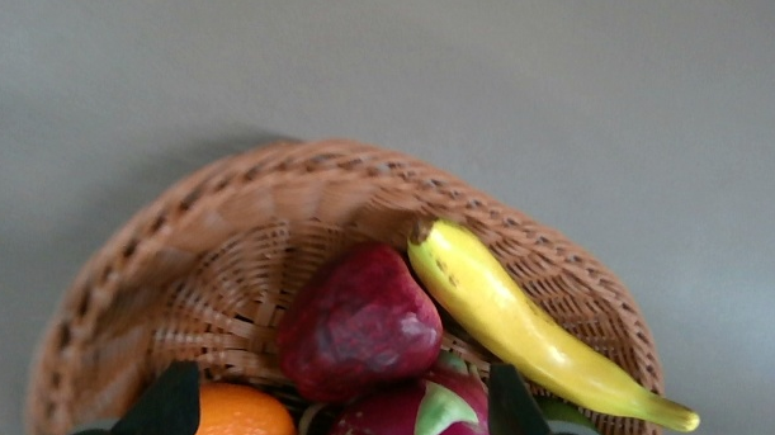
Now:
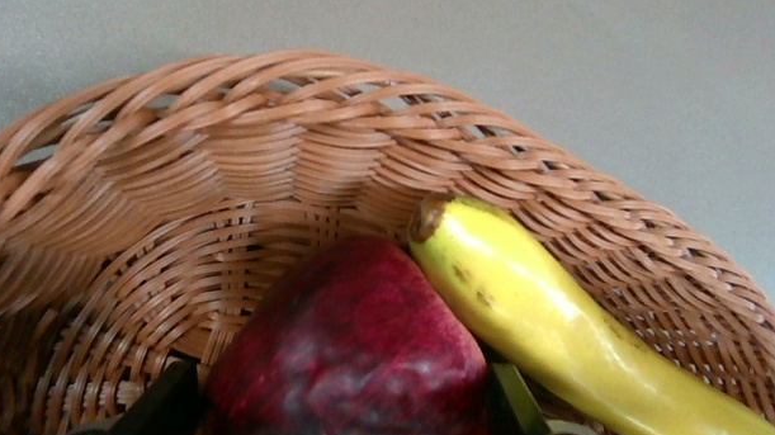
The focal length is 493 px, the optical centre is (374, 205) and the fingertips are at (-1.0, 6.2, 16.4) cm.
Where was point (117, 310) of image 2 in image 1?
[205, 288]
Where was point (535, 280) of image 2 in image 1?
[484, 272]
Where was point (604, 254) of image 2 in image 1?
[518, 258]
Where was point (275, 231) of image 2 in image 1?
[304, 239]
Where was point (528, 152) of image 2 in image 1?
[461, 196]
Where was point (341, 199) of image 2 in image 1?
[346, 220]
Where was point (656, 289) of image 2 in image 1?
[554, 282]
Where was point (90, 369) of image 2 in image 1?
[188, 325]
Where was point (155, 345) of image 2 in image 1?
[226, 311]
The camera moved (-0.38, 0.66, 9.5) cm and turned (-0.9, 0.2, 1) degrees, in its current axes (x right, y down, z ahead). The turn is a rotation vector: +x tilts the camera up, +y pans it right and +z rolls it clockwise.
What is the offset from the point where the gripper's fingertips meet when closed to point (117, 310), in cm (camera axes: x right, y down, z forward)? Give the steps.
In image 1: (205, 288)
Lens distortion: small
Corrected for the turn = (205, 288) rotated by (0.9, -0.2, -1) degrees = (205, 283)
Shift in x = 205 - 117 = 88 px
Pixels from centre = 205 - 374 = -169 px
Depth = (focal length × move right - pixels from centre × move ahead) / shift = (493 × (-0.38) - (-169) × 9.5) / 88 = (-187.34 - (-1605.5)) / 88 = 1418.16 / 88 = 16.1 cm
Right of the camera = (x - centre x) × depth / focal length = (117 - 374) × 16.1 / 493 = -8.4 cm
Down from the camera = (y - centre y) × depth / focal length = (310 - 205) × 16.1 / 493 = 3.4 cm
Offset = (right, down, depth) - fingertips = (-8.4, 3.4, 16.1) - (-1.0, 6.2, 16.4) = (-7.4, -2.8, -0.3) cm
Would the fingertips close on that exact spot? no
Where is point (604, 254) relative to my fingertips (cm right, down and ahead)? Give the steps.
In image 1: (518, 258)
Lens distortion: small
Corrected for the turn = (518, 258) rotated by (0.9, -0.2, -1) degrees = (517, 248)
Shift in x = 517 - 604 = -87 px
Pixels from centre = 517 - 374 = 143 px
Depth = (focal length × move right - pixels from centre × move ahead) / shift = (493 × (-0.38) - 143 × 9.5) / (-87) = (-187.34 - 1358.5) / (-87) = -1545.84 / (-87) = 17.8 cm
Right of the camera = (x - centre x) × depth / focal length = (604 - 374) × 17.8 / 493 = 8.3 cm
Down from the camera = (y - centre y) × depth / focal length = (254 - 205) × 17.8 / 493 = 1.8 cm
Offset = (right, down, depth) - fingertips = (8.3, 1.8, 17.8) - (-1.0, 6.2, 16.4) = (9.3, -4.4, 1.4) cm
Would the fingertips close on that exact spot? no
